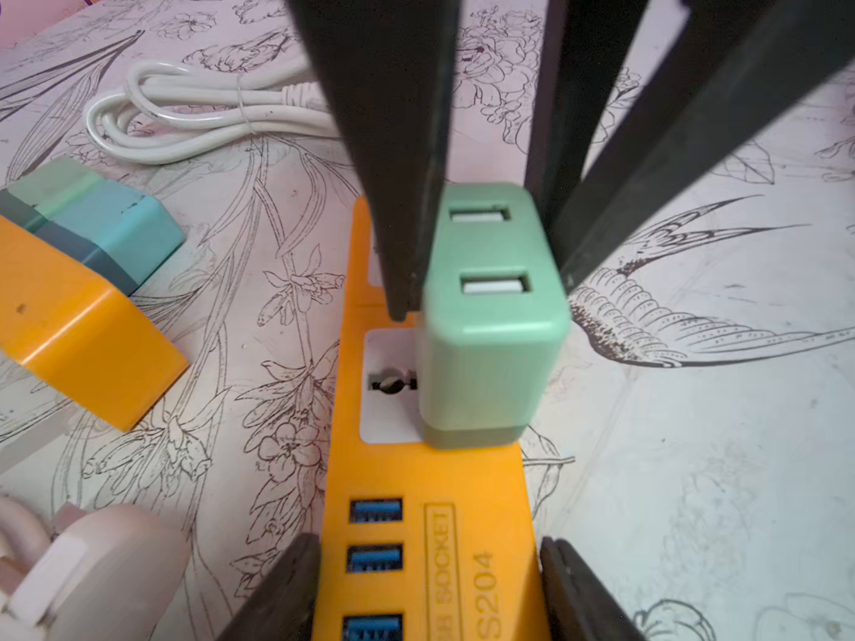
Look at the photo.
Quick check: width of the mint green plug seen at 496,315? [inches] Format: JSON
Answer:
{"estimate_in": 1}
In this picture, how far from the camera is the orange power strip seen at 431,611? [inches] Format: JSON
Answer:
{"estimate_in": 3}
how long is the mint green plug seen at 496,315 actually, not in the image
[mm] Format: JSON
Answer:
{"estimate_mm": 55}
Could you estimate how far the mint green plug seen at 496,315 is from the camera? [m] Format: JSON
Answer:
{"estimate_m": 0.07}
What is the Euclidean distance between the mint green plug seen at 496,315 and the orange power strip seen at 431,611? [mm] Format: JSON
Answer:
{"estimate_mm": 55}
